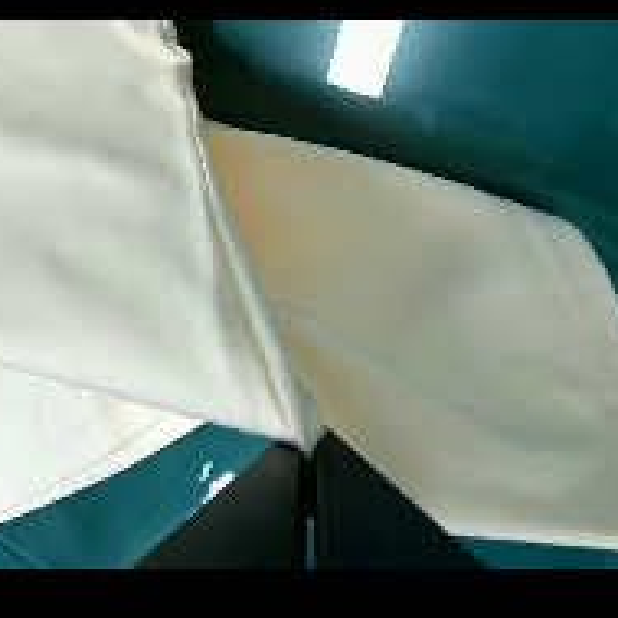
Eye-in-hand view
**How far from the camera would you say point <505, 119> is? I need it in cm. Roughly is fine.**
Looks like 25 cm.

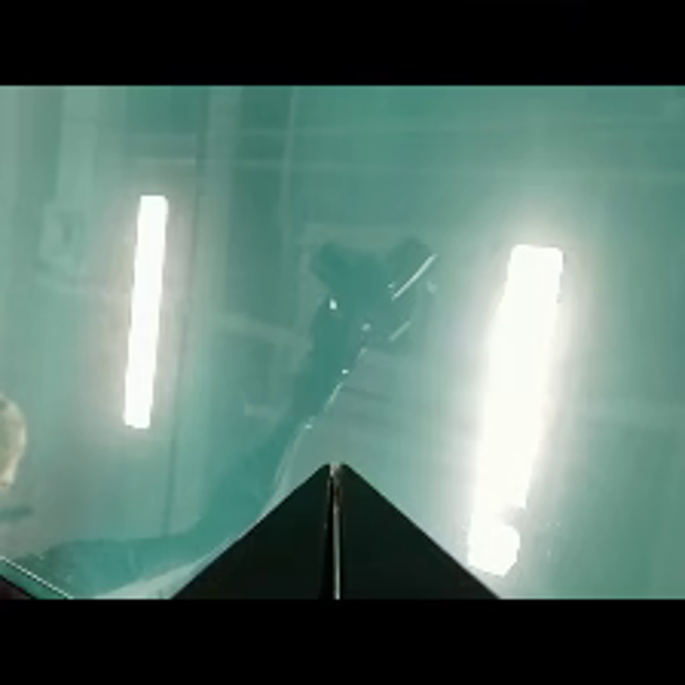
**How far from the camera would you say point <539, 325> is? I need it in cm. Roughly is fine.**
Looks like 38 cm.

